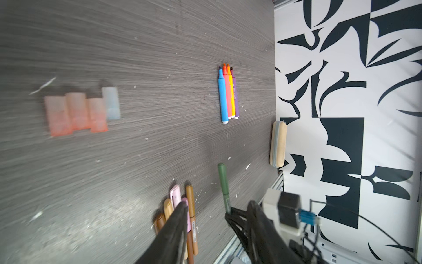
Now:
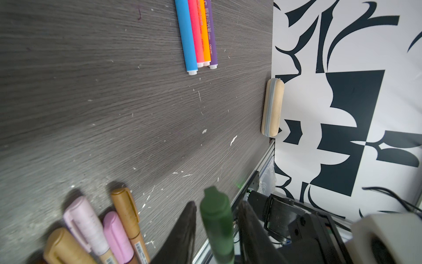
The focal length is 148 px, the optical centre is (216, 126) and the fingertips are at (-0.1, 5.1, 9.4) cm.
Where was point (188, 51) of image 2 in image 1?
[224, 111]
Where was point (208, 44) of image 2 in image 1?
[234, 106]
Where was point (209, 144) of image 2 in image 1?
[231, 167]
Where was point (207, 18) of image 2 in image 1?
[234, 92]
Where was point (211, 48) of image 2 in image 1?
[235, 108]
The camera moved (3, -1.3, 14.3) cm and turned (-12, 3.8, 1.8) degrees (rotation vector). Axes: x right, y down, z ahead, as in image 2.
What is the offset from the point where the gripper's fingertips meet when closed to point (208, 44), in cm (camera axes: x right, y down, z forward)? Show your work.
In image 1: (234, 106)
Lens distortion: small, but non-square pixels can throw off triangulation
Depth by eye ~ 21.7 cm
Right of the camera ~ -1.1 cm
Down from the camera ~ -11.2 cm
Offset = (right, down, depth) - fingertips = (-1.1, -11.2, 21.7) - (-0.1, 5.1, 9.4) = (-1.0, -16.3, 12.3) cm
Between the fingers? no
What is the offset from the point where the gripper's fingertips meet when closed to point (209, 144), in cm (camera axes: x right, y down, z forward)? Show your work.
In image 1: (231, 167)
Lens distortion: small
Corrected for the turn = (231, 167) rotated by (12, -3.8, -1.8) degrees = (222, 135)
Disparity in x = 222 - 209 = 13 px
Pixels from centre = 222 - 216 = 6 px
Depth = (focal length * move right - pixels from centre * move ahead) / disparity = (148 * 3 - 6 * 14.3) / 13 = (444 - 85.8) / 13 = 358.2 / 13 = 27.6 cm
Right of the camera = (x - centre x) * depth / focal length = (209 - 216) * 27.6 / 148 = -1.3 cm
Down from the camera = (y - centre y) * depth / focal length = (144 - 126) * 27.6 / 148 = 3.4 cm
Offset = (right, down, depth) - fingertips = (-1.3, 3.4, 27.6) - (-0.1, 5.1, 9.4) = (-1.2, -1.7, 18.2) cm
Between the fingers? no
